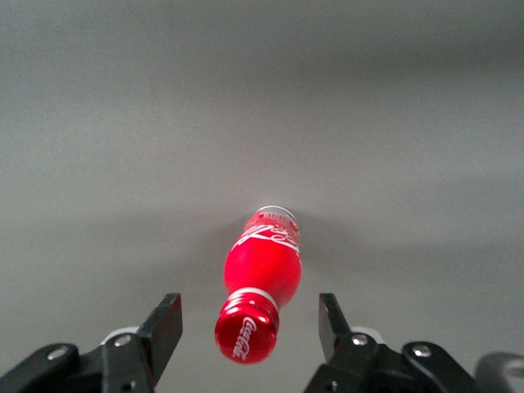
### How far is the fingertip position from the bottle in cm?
I estimate 1.0cm.

